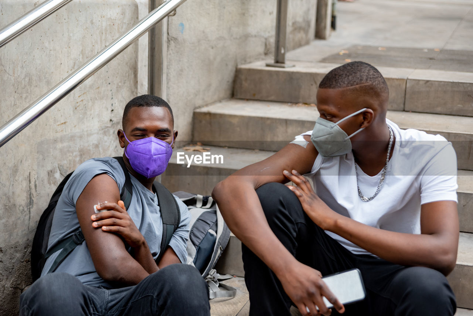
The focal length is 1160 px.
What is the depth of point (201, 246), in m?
3.256
